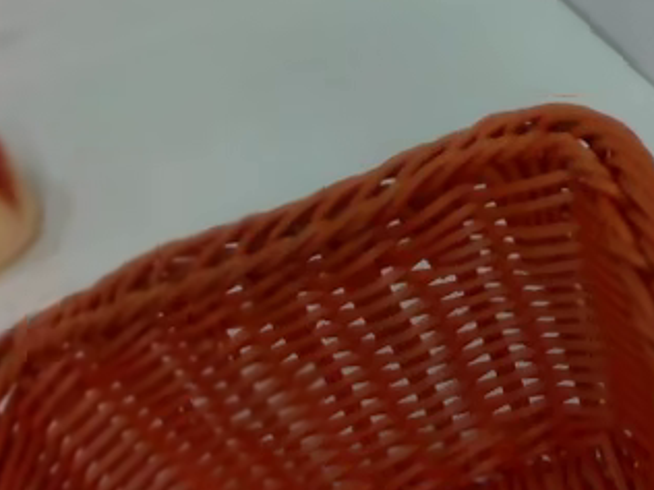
Q1. What's the depth of the spot at pixel (x=265, y=375) in this frame?
A1. 13.4 inches from the camera.

Q2. Can you tell how far the spot at pixel (x=495, y=255) is from the camera?
A2. Approximately 13.0 inches.

Q3. Please compute the straight-line distance between the spot at pixel (x=549, y=325) and the basket at (x=375, y=486).
A3. Approximately 2.8 inches.

